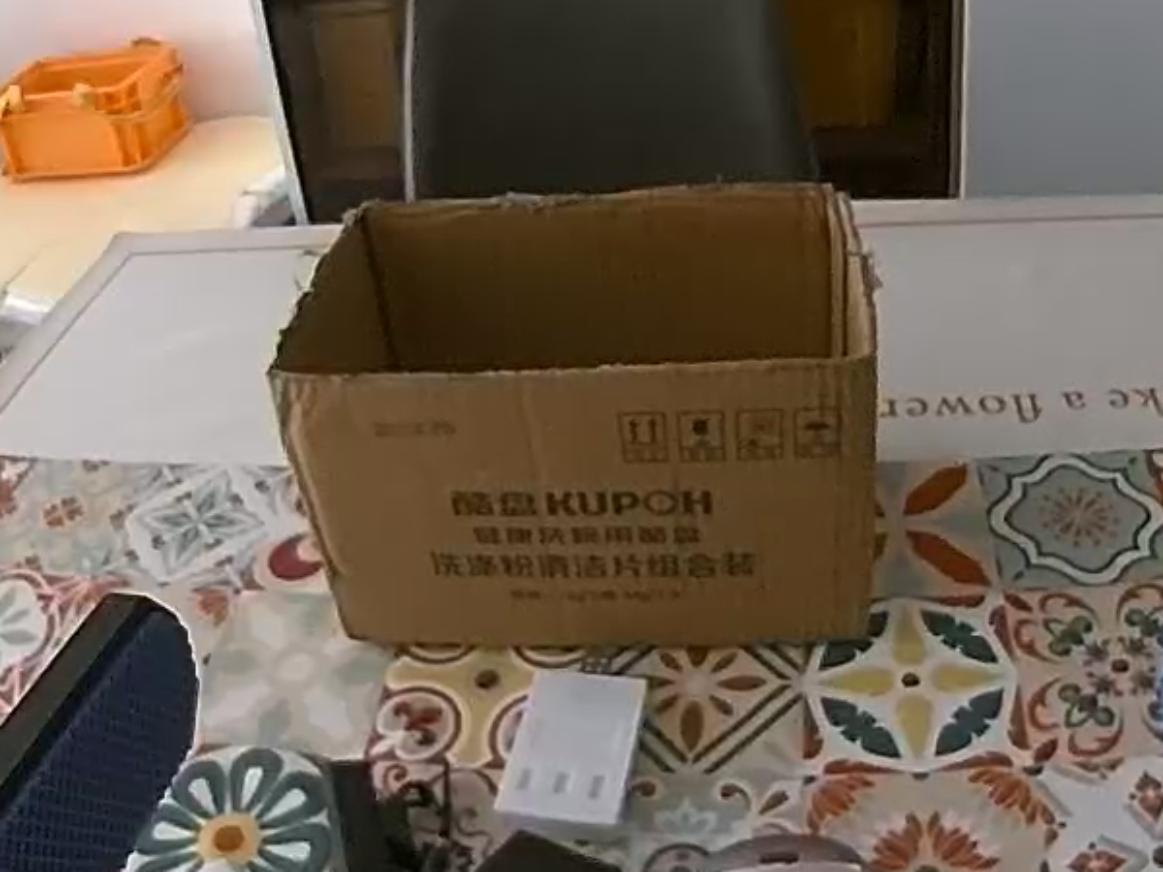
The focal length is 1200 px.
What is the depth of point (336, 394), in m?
0.437
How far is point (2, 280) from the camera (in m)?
1.397
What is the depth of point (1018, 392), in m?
0.649
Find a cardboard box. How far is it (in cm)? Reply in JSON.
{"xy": [559, 423], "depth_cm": 43.7}
